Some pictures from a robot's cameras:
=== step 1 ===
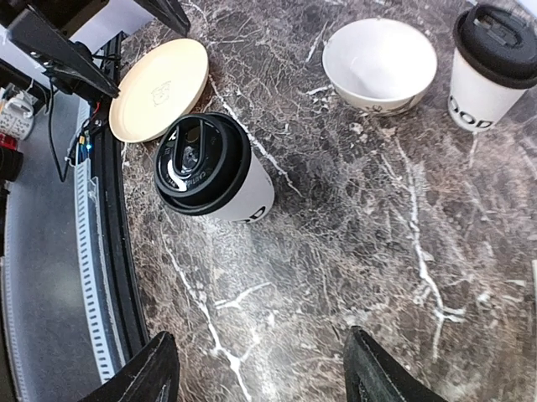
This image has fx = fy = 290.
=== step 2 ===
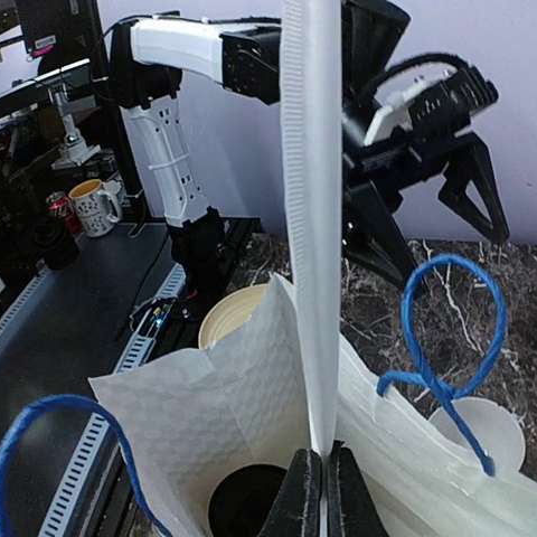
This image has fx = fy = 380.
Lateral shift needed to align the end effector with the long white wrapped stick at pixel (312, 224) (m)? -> left: 0.002 meters
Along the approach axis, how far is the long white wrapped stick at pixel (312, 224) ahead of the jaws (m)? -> 0.006 meters
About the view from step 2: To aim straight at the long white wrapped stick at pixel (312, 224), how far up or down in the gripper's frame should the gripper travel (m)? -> up: 0.064 meters
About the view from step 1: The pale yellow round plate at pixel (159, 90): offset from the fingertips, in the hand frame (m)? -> left: 0.168 meters / up: 0.066 meters / forward: 0.403 meters
